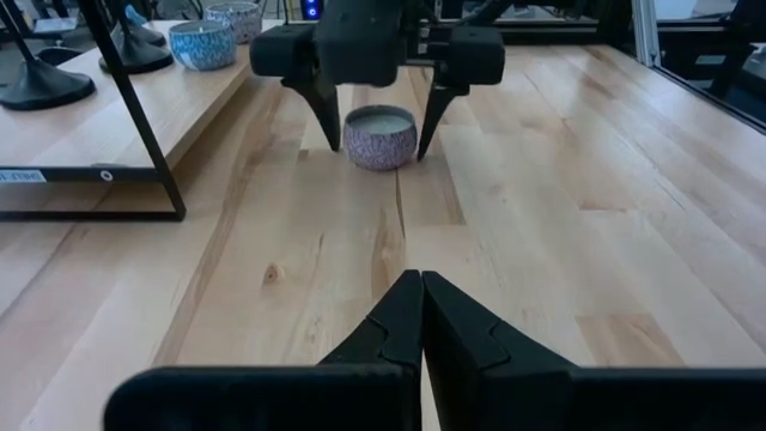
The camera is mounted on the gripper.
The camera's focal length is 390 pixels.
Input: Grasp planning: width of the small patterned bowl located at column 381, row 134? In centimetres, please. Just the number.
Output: 6.0
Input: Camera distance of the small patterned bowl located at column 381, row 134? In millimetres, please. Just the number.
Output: 304
